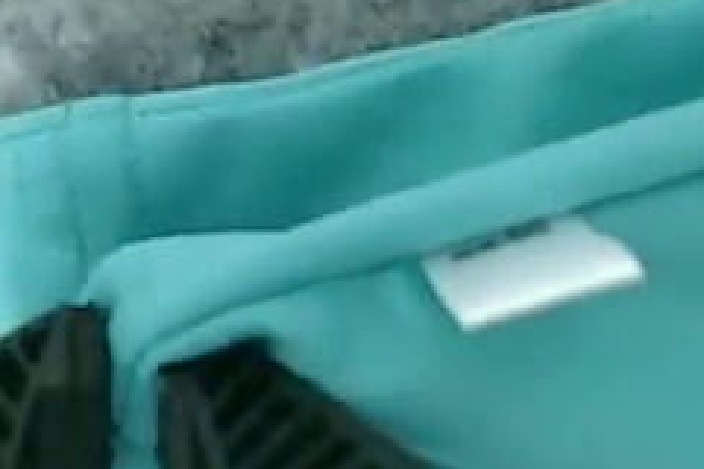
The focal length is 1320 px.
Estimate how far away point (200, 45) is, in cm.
14.5
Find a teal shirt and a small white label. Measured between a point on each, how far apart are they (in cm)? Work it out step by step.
Teal shirt: pixel (676, 385), depth ≈ 12.7 cm
Small white label: pixel (532, 274), depth ≈ 12.0 cm
Gap across the image ≈ 1.9 cm
Depth gap = 12.7 − 12.0 = 0.7 cm
Straight-line distance = √(gap across the image² + depth gap²) = √(1.9² + 0.7²) = 2.0 cm
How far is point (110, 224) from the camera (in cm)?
13.5
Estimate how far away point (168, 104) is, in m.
0.138
